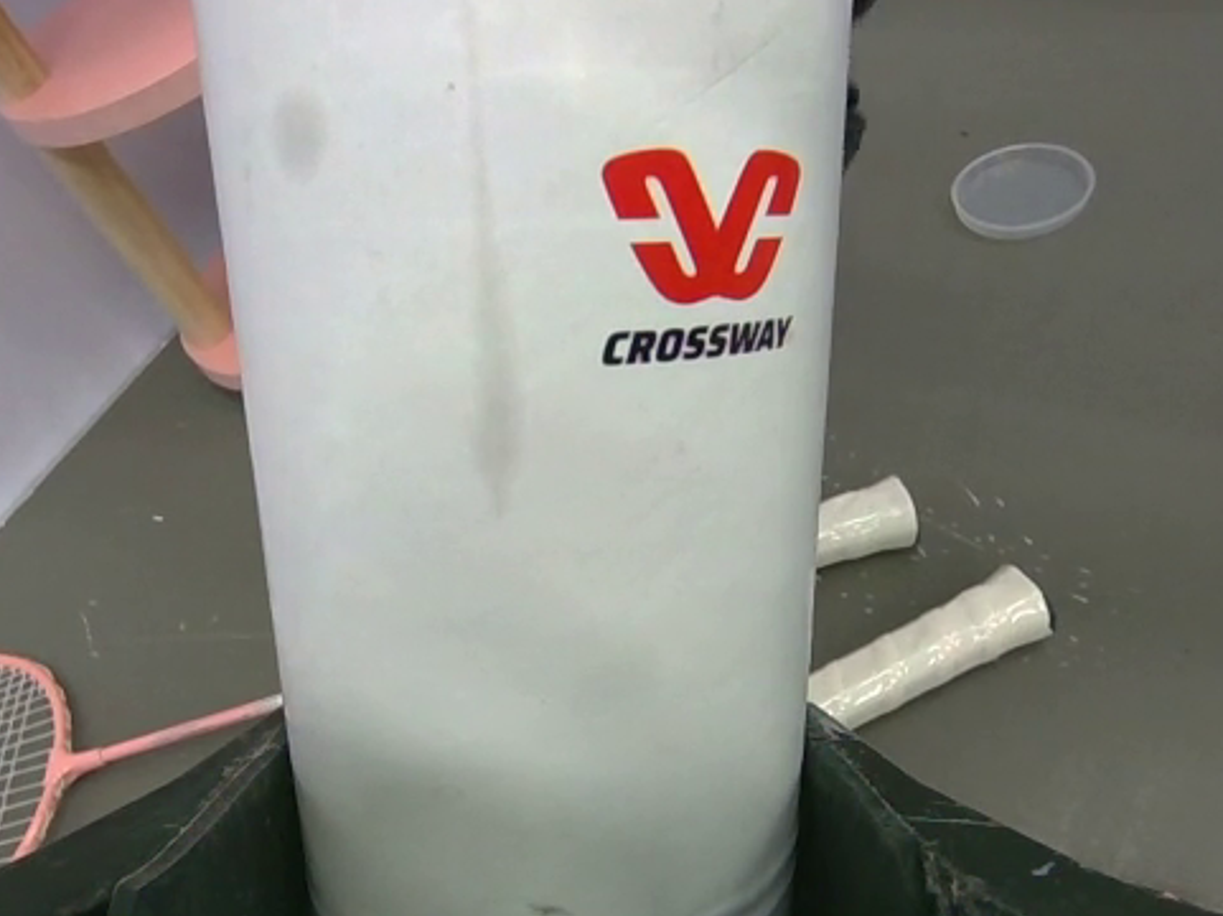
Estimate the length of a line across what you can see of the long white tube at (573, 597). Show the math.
Physical size: about 5.7 cm
Endpoints: (273, 597), (809, 597)
Size in pixels = 809 - 273 = 536 px
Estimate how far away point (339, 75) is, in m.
0.079
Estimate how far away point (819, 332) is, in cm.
9.8
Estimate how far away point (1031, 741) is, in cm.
36.1
